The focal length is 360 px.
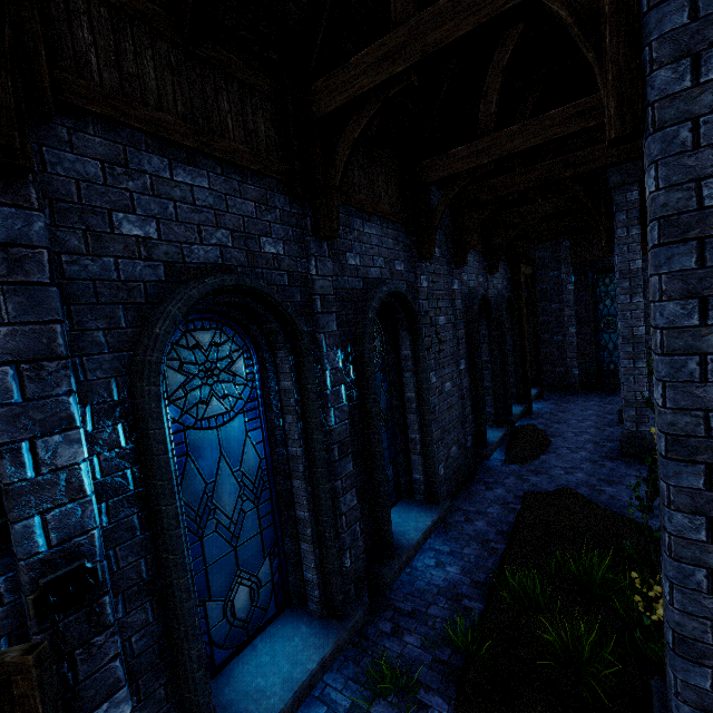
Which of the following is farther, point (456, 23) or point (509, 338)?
point (509, 338)

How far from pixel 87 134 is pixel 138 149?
35 cm

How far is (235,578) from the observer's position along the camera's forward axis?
12.9ft

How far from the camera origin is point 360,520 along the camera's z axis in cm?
505

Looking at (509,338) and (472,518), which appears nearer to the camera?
(472,518)

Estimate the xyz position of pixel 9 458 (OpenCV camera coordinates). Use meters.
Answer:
(-2.11, 0.62, 2.17)

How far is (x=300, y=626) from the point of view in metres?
4.25

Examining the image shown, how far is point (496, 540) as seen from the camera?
6.48 metres

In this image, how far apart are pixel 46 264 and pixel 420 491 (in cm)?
634

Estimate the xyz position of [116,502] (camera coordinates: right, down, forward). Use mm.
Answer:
(-1805, 1101, 2680)

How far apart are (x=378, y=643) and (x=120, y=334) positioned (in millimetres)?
4843

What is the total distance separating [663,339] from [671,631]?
2323 mm

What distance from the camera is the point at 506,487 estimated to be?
8.41m

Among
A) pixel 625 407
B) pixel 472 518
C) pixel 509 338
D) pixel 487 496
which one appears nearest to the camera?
pixel 472 518

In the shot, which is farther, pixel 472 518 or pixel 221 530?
pixel 472 518

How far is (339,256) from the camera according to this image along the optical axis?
5.02 meters

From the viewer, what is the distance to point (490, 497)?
26.3 ft

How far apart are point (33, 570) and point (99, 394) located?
1140mm

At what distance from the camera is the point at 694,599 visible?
2.68m

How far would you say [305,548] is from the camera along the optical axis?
4312mm

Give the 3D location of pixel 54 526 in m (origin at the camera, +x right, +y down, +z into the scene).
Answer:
(-1.98, 1.11, 2.33)

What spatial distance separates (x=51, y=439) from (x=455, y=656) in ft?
16.1

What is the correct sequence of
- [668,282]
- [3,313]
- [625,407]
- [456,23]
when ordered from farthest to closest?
[625,407] > [456,23] > [668,282] > [3,313]
